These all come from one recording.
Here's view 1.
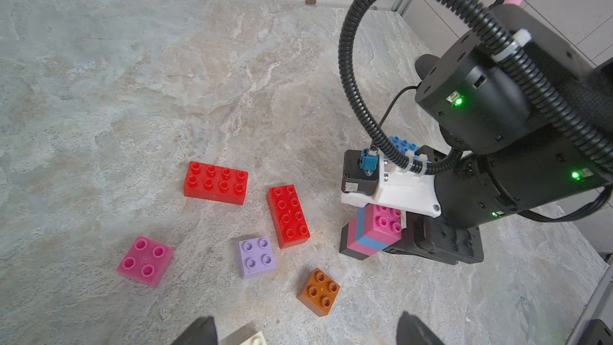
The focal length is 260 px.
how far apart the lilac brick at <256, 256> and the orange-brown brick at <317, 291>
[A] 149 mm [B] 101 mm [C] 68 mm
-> [C]
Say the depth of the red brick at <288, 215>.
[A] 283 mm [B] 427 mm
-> [A]
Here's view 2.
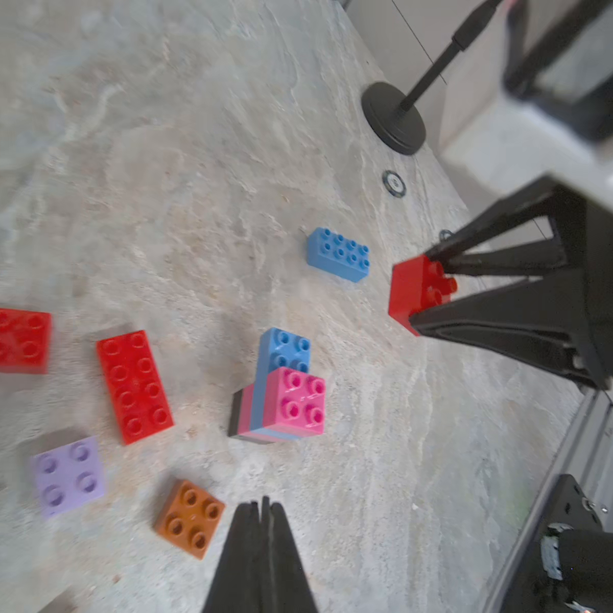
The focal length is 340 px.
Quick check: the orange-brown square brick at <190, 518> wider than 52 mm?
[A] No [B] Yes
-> [A]
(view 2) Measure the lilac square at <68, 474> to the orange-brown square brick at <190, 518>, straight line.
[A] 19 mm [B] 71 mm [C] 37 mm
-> [B]
